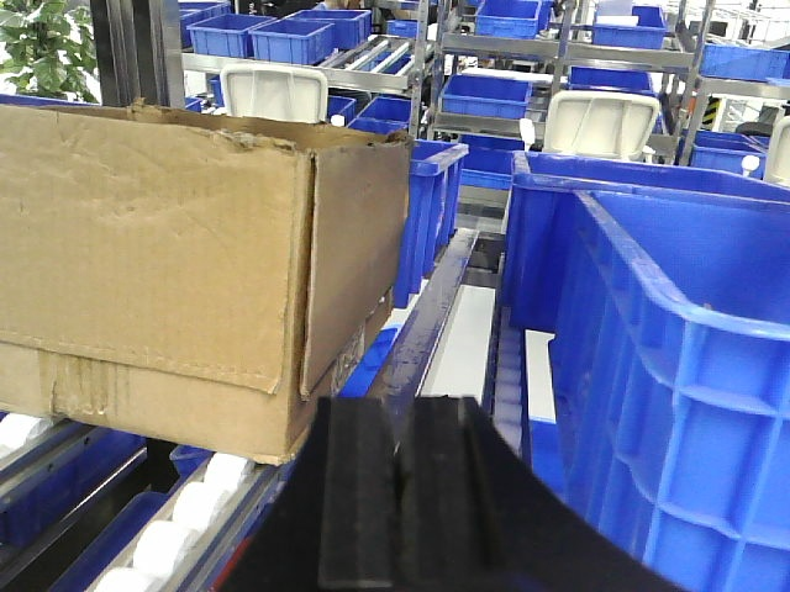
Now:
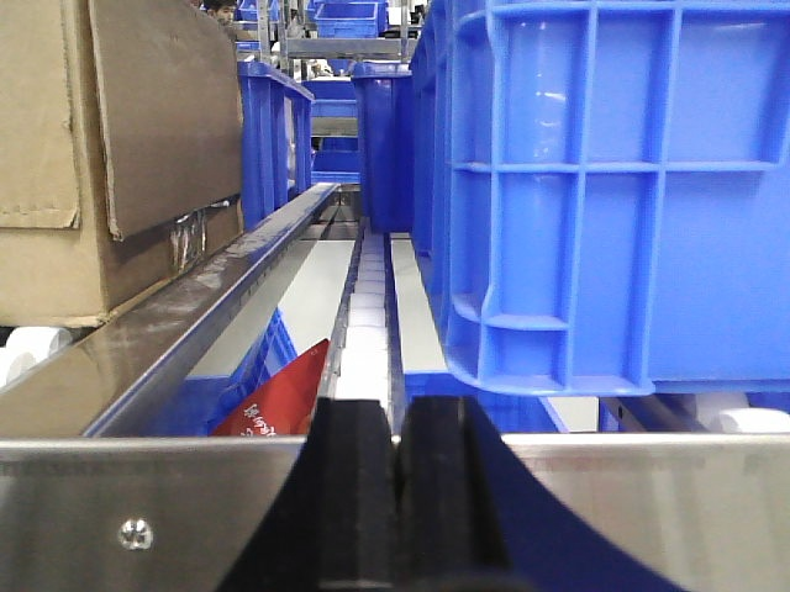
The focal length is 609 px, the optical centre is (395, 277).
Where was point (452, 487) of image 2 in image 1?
on the gripper
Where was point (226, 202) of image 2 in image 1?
[382, 298]
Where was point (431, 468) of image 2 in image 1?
on the gripper
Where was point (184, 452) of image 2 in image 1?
out of view
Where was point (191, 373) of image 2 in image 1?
hidden
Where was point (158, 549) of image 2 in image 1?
out of view
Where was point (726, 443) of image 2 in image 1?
out of view
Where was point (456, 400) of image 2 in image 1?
on the gripper
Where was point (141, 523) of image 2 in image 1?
out of view
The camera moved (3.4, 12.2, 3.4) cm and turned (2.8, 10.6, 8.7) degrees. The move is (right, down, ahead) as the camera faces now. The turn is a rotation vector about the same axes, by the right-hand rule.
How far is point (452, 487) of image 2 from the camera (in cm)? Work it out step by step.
Match in image 1: it moves with the camera, so can't triangulate
Depth by eye ≈ 8.4 cm
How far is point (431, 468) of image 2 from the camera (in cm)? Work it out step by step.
Match in image 1: it moves with the camera, so can't triangulate
Depth by eye ≈ 8.8 cm
